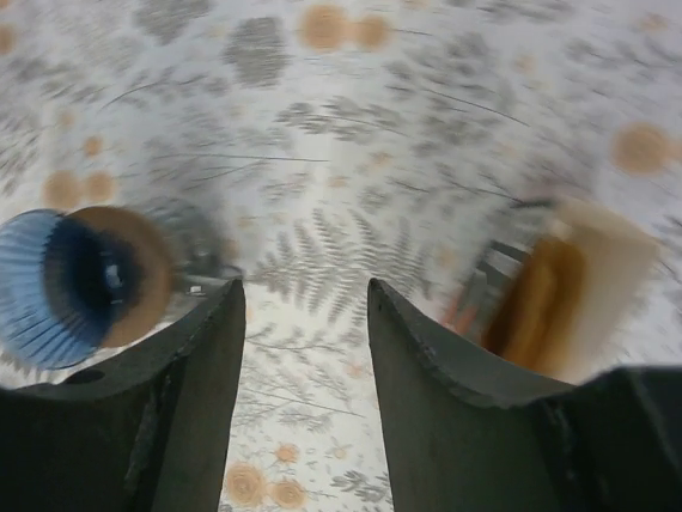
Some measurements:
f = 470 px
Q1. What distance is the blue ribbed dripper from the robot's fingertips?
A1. 22.7 cm from the fingertips.

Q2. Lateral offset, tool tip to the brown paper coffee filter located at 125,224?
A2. Just about 12.2 cm left.

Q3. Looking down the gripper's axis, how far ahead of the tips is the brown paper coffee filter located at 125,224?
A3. Roughly 12.7 cm.

